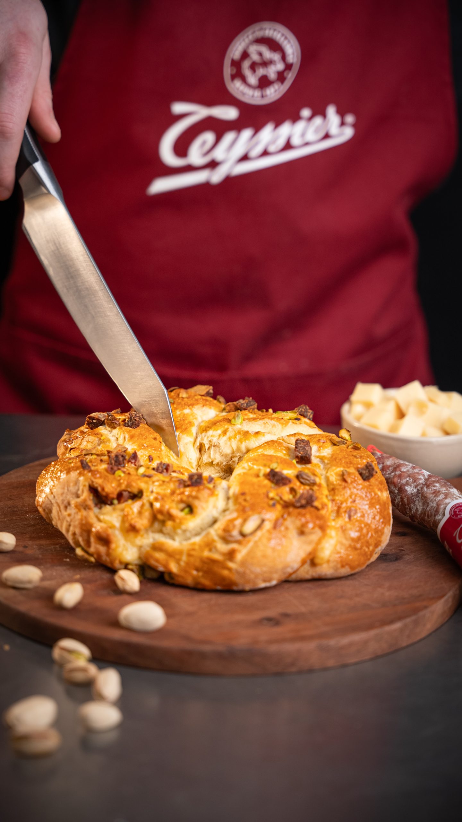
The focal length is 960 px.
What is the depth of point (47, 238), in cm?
62.0
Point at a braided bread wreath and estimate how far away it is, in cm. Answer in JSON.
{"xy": [218, 494], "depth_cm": 55.0}
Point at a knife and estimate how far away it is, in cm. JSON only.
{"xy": [88, 290], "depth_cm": 61.8}
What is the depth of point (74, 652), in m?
0.489
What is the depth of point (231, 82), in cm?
80.8
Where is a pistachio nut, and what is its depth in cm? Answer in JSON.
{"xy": [36, 741], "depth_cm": 44.2}
